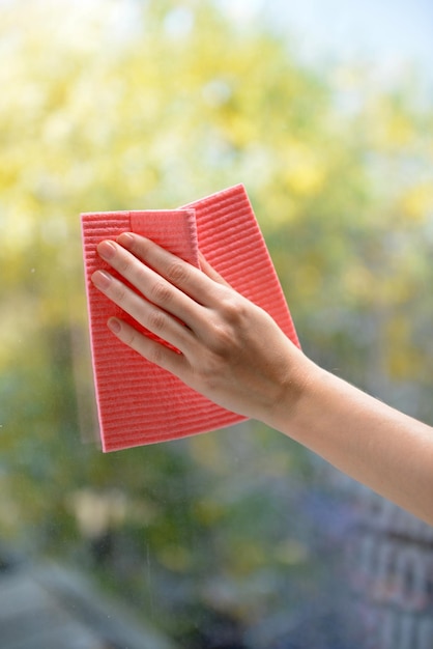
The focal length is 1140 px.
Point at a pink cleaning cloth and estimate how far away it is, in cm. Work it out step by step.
Pixel: (133, 375)
Opposite edges: (120, 448), (222, 191)
Size in the image = sqrt((222 - 120)**2 + (448 - 191)**2) = 277 px
Actual size ~ 19.5 cm
Distance = focal length * actual size / size in the image = 1140 * 19.5 / 277 = 80.3 cm
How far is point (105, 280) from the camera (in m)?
0.76
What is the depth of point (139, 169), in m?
0.91
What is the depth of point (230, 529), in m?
0.94
